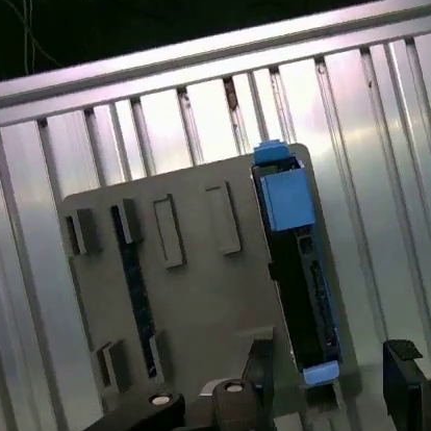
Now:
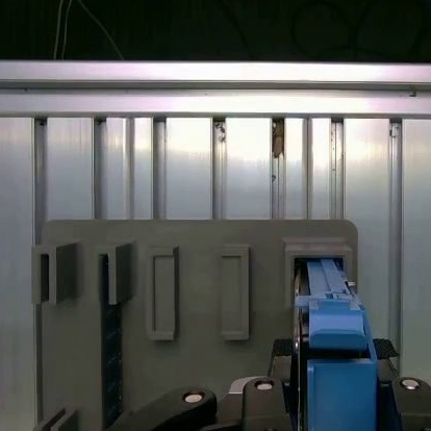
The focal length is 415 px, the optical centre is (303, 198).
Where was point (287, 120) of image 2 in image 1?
[234, 77]
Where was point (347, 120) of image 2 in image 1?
[281, 67]
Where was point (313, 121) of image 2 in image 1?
[255, 74]
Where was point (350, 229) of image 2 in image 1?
[302, 149]
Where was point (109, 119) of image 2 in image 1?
[95, 108]
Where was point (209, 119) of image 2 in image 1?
[174, 90]
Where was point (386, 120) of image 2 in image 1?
[311, 60]
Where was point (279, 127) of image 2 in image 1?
[230, 85]
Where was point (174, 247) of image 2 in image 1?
[168, 193]
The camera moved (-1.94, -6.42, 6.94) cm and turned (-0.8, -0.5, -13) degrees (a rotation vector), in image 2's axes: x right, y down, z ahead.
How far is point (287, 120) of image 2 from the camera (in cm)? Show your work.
Match in image 1: (234, 77)
Lens distortion: small
Corrected for the turn = (234, 77) rotated by (0.8, 0.5, 13) degrees = (267, 59)
Disparity in y = 59 − 120 = -61 px
Pixels from centre = 59 − 198 = -139 px
Depth = (focal length × move down − pixels from centre × move ahead) ÷ disparity = (415 × (-6.42) − (-139) × 6.94) ÷ (-61) = (-2664.3 − (-964.66)) ÷ (-61) = -1699.64 ÷ (-61) = 27.9 cm
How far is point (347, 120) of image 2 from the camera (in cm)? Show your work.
Match in image 1: (281, 67)
Lens distortion: small
Corrected for the turn = (281, 67) rotated by (0.8, 0.5, 13) degrees = (315, 59)
Disparity in y = 59 − 120 = -61 px
Pixels from centre = 59 − 198 = -139 px
Depth = (focal length × move down − pixels from centre × move ahead) ÷ disparity = (415 × (-6.42) − (-139) × 6.94) ÷ (-61) = (-2664.3 − (-964.66)) ÷ (-61) = -1699.64 ÷ (-61) = 27.9 cm
